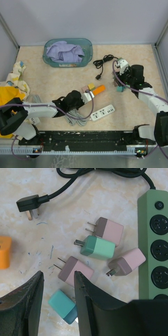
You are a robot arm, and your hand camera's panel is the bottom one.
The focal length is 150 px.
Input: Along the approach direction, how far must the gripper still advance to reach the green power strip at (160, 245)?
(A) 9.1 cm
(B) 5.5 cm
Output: (A) 9.1 cm
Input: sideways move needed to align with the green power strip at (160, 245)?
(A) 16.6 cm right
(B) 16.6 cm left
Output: (A) 16.6 cm right
